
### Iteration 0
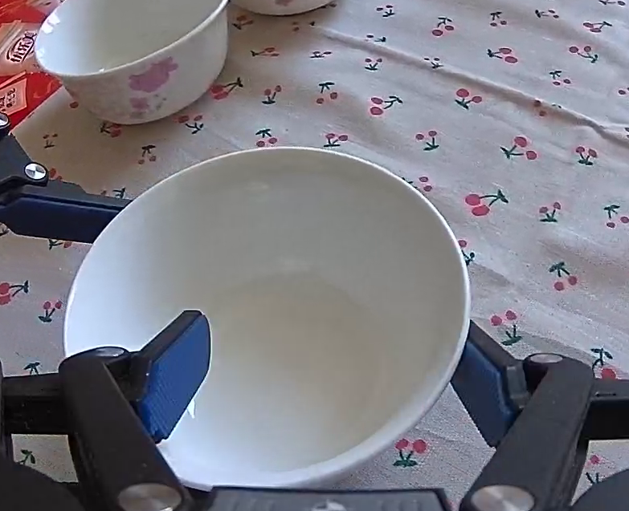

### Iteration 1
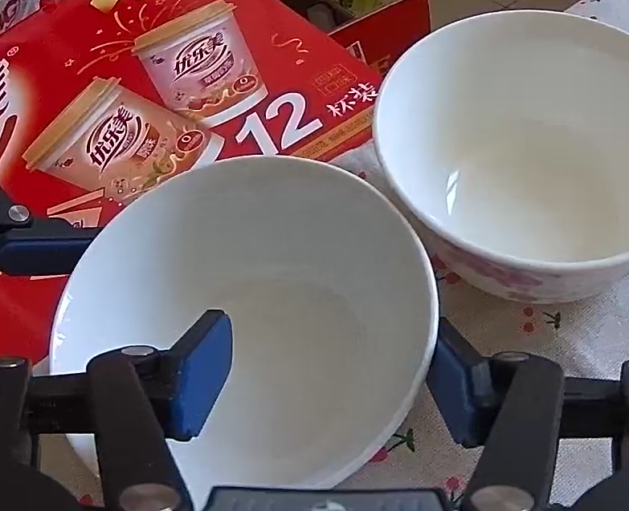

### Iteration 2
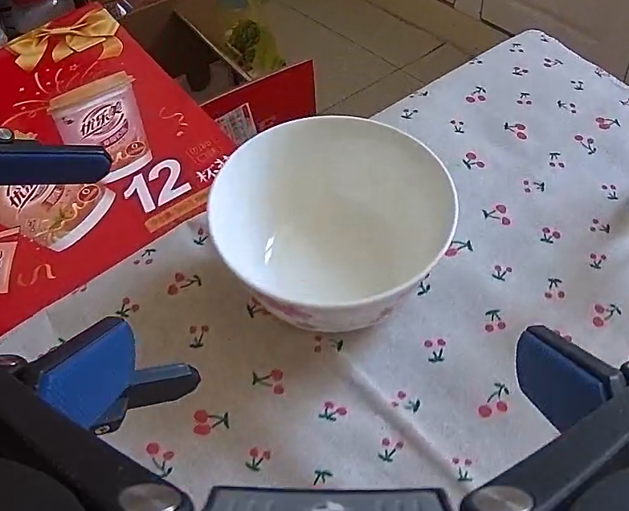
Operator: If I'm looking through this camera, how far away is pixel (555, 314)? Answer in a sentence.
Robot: The z-distance from the camera to pixel (555, 314) is 282 millimeters.
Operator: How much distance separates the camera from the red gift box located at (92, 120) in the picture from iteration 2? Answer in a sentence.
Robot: The camera is separated from the red gift box located at (92, 120) in the picture from iteration 2 by 429 millimeters.
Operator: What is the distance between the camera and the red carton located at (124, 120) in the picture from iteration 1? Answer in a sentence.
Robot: Seen from the camera, the red carton located at (124, 120) in the picture from iteration 1 lies at a depth of 336 millimeters.
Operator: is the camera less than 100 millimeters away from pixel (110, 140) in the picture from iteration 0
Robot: No.
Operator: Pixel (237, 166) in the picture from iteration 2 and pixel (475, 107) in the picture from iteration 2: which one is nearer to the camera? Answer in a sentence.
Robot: Comparing how far pixel (237, 166) in the picture from iteration 2 and pixel (475, 107) in the picture from iteration 2 are from the camera, the nearer is pixel (237, 166) in the picture from iteration 2.
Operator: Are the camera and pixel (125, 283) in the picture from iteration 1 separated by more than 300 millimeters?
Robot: No.
